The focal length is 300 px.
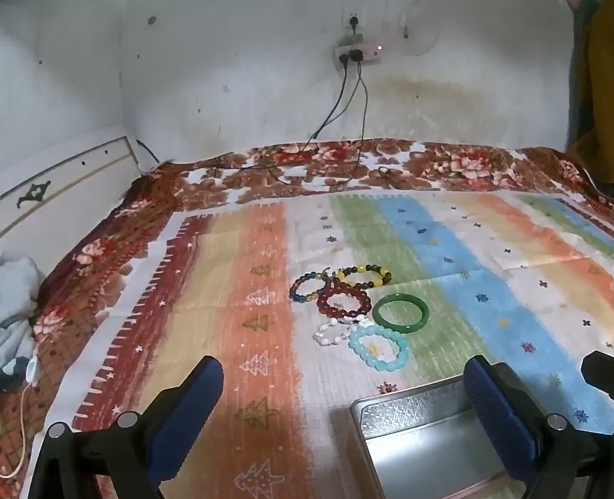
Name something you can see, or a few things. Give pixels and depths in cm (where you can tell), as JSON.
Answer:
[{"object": "yellow-and-dark bead bracelet", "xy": [362, 275]}, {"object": "pale blue bead bracelet", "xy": [378, 347]}, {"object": "green bangle", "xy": [401, 313]}, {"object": "dark red bead bracelet", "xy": [350, 300]}, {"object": "floral blanket", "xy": [387, 161], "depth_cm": 102.0}]

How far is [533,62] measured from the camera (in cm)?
90.1

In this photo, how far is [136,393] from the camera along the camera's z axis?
26.9 centimetres

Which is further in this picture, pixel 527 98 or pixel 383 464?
pixel 527 98

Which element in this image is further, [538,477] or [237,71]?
[237,71]

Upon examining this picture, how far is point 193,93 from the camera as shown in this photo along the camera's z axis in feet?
3.409

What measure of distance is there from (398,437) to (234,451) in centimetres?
14.7

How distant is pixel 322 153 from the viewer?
1091mm

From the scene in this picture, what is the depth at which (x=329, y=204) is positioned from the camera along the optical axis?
2.410ft

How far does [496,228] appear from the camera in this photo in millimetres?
578

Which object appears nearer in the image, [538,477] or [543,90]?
[538,477]

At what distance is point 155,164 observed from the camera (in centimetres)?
114.6

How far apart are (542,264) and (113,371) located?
729mm

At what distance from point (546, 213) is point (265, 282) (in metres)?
0.825

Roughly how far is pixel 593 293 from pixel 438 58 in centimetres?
107.9

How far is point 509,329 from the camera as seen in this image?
1.029ft

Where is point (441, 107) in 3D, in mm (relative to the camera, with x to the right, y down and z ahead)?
(543, -617, 1063)

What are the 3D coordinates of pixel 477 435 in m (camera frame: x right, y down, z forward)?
(0.151, 0.167, 0.196)
